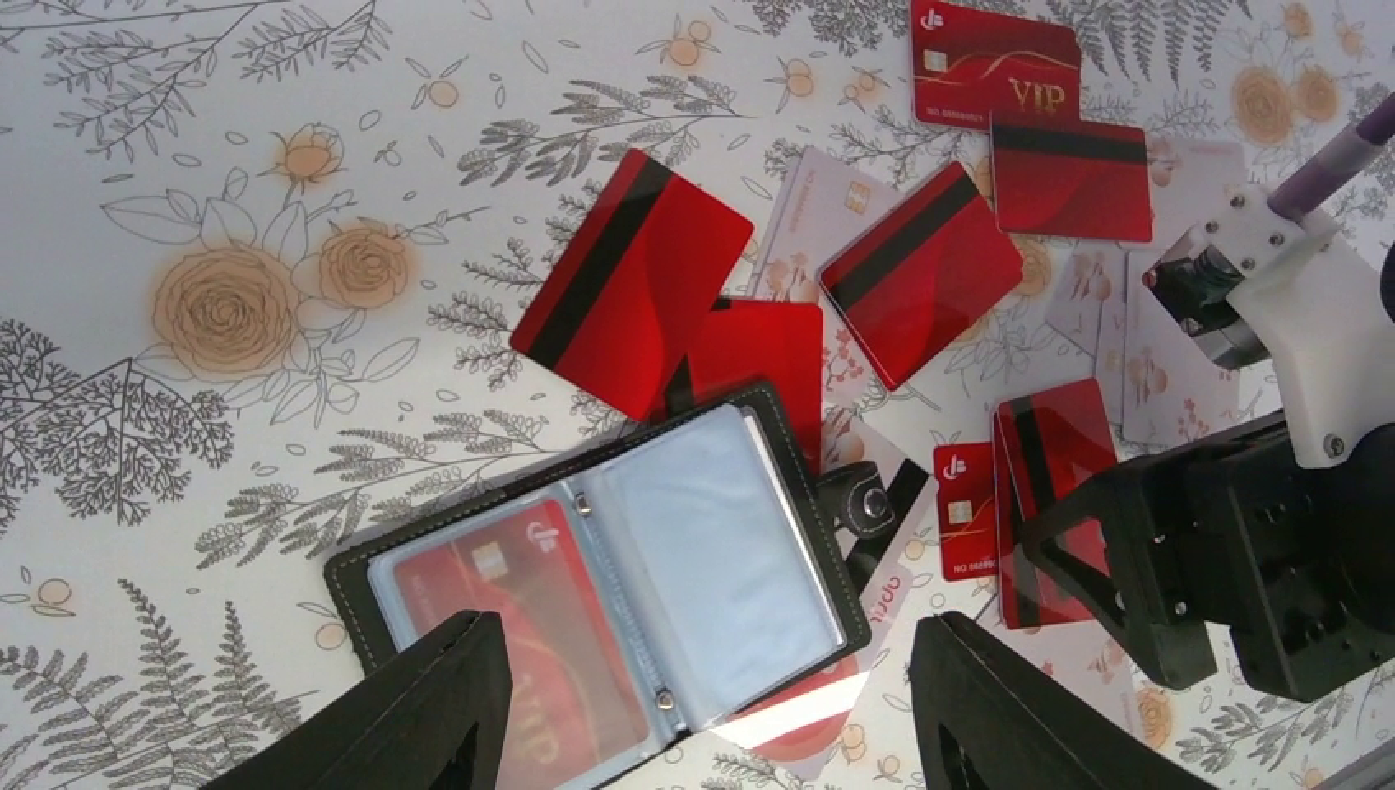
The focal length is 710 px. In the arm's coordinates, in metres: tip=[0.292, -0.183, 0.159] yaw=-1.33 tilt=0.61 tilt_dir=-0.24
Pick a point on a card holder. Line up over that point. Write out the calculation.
Card holder: at (680, 608)
Spot straight below the gripper: (578, 541)
Offset right in the picture ≈ 0.033 m
Offset up in the picture ≈ -0.024 m
Picture right, in the arm's axes = (cos(yaw), sin(yaw)) = (cos(-1.33), sin(-1.33)) = (0.238, -0.971)
Picture up, in the arm's axes = (-sin(yaw), cos(yaw)) = (0.971, 0.238)
Move = offset right · picture right + offset up · picture up = 0.033 · (0.238, -0.971) + (-0.024) · (0.971, 0.238) = (-0.015, -0.038) m
Goal = tip + move = (0.292, -0.183) + (-0.015, -0.038) = (0.277, -0.221) m
Length of the move = √((-0.015)² + (-0.038)²) = 0.041 m
Lined up before the move (within 0.02 m)? 0.041 ≥ 0.02, so no
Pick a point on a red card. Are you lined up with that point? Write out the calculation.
Red card: at (617, 311)
Spot straight below the gripper: (578, 541)
Offset right in the picture ≈ 0.014 m
Offset up in the picture ≈ 0.078 m
Picture right, in the arm's axes = (cos(yaw), sin(yaw)) = (cos(-1.33), sin(-1.33)) = (0.238, -0.971)
Picture up, in the arm's axes = (-sin(yaw), cos(yaw)) = (0.971, 0.238)
Move = offset right · picture right + offset up · picture up = 0.014 · (0.238, -0.971) + 0.078 · (0.971, 0.238) = (0.079, 0.005) m
Goal = tip + move = (0.292, -0.183) + (0.079, 0.005) = (0.371, -0.178) m
Length of the move = √(0.079² + 0.005²) = 0.079 m
Lined up (within 0.02 m)? 0.079 ≥ 0.02, so no
